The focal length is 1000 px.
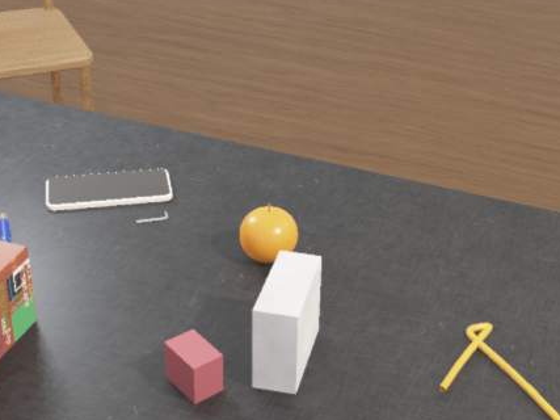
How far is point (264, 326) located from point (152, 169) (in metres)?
0.437

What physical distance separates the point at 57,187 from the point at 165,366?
37.9 centimetres

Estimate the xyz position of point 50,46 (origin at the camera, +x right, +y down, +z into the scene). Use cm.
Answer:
(-62.2, -44.6, 279.5)

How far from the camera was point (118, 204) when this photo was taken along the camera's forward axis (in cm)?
124.2

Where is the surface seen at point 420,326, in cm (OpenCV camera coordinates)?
(14.6, 12.2, 104.6)

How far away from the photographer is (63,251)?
3.801ft

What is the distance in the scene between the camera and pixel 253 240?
1.110 metres

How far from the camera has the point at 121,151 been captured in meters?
1.362

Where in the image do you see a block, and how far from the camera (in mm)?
(194, 365), 928 mm

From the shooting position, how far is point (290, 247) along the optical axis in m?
1.121

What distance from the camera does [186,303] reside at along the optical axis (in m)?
1.077

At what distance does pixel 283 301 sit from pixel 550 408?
27.0cm

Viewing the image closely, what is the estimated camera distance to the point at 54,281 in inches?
43.67

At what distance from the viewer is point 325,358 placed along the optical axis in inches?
39.40
